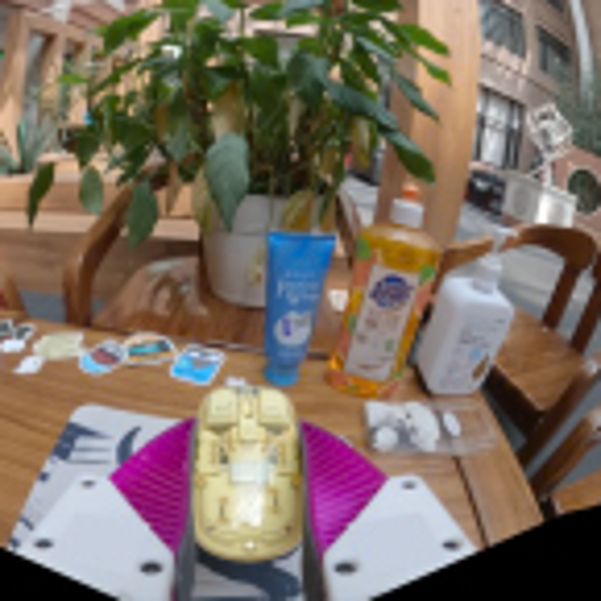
[request] Is the separation between pixel (524, 205) and the camera under 1100 centimetres? (yes/no)
[reply] yes
[request] What's the range from the camera to pixel (511, 101), in cm?
[reply] 596.0
[request] Along the viewing direction, how far away is pixel (507, 93), in cm?
[reply] 578.3
[request] Compute the depth of pixel (275, 72) in camera coordinates. Give it in cm.
[reply] 74.1
[request] Measure how far pixel (275, 72) and pixel (105, 516) are from each other. Give it in cm.
[reply] 89.8
